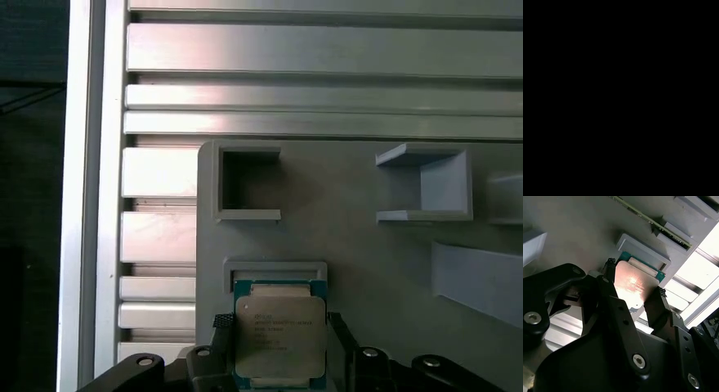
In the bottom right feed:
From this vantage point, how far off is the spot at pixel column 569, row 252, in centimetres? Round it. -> 18 cm
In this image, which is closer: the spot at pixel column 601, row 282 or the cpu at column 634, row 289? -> the spot at pixel column 601, row 282
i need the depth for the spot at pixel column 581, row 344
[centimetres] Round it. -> 7 cm
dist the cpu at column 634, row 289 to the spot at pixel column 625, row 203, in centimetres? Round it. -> 7 cm
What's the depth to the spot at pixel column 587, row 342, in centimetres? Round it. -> 7 cm
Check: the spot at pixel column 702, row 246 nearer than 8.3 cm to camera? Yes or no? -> no
